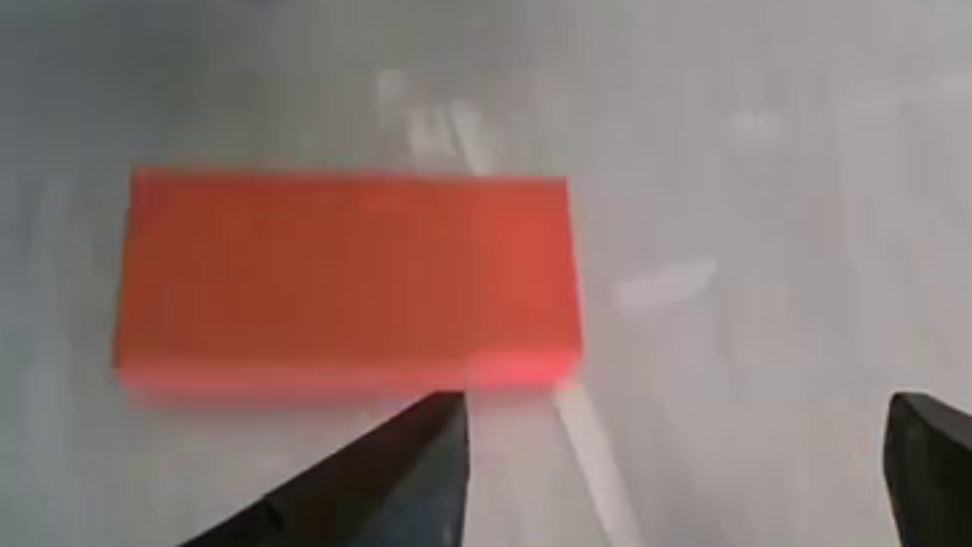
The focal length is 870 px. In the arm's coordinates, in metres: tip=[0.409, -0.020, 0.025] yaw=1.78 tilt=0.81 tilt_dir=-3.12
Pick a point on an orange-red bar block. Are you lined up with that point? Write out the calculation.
Orange-red bar block: at (321, 284)
Going straight down, the gripper lands at: (619, 485)
Offset right in the picture ≈ -0.047 m
Offset up in the picture ≈ 0.024 m
Picture right, in the arm's axes = (cos(yaw), sin(yaw)) = (cos(1.78), sin(1.78)) = (-0.208, 0.978)
Picture up, in the arm's axes = (-sin(yaw), cos(yaw)) = (-0.978, -0.208)
Move = offset right × picture right + offset up × picture up = -0.047 × (-0.208, 0.978) + 0.024 × (-0.978, -0.208) = (-0.014, -0.051) m
Target = tip + move = (0.409, -0.020) + (-0.014, -0.051) = (0.395, -0.071) m
Length of the move = √((-0.014)² + (-0.051)²) = 0.053 m
Lined up (within 0.02 m)? 0.053 ≥ 0.02, so no
